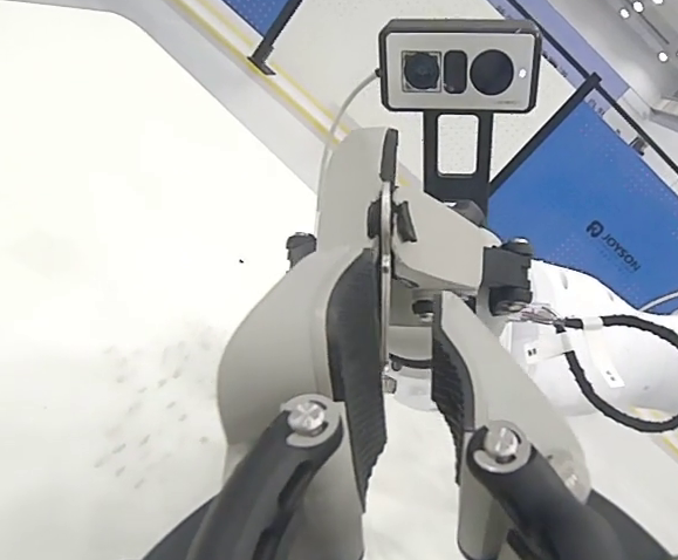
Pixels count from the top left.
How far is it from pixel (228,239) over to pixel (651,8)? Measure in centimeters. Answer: About 736.0 cm
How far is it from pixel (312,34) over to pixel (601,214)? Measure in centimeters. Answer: About 194.7 cm
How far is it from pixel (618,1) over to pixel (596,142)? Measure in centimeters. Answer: About 434.9 cm
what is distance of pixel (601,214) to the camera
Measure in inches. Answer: About 125.2 in
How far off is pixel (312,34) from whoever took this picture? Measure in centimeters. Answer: About 316.9 cm
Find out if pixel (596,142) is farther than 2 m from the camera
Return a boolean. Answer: True
